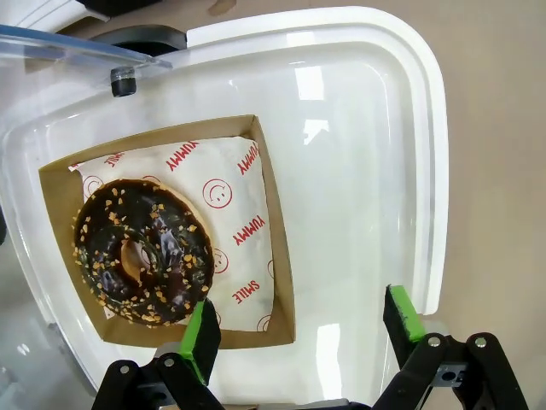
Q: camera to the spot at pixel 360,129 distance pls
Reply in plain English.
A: From where the picture was taken, the spot at pixel 360,129 is about 160 mm away.
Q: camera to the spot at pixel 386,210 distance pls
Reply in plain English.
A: From where the picture was taken, the spot at pixel 386,210 is about 174 mm away.
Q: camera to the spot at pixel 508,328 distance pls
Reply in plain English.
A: From where the picture was taken, the spot at pixel 508,328 is about 204 mm away.
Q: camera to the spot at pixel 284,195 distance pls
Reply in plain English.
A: From where the picture was taken, the spot at pixel 284,195 is about 174 mm away.
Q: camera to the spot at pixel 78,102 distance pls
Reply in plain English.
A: From where the picture was taken, the spot at pixel 78,102 is about 150 mm away.
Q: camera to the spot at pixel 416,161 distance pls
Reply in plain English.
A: From where the picture was taken, the spot at pixel 416,161 is about 149 mm away.
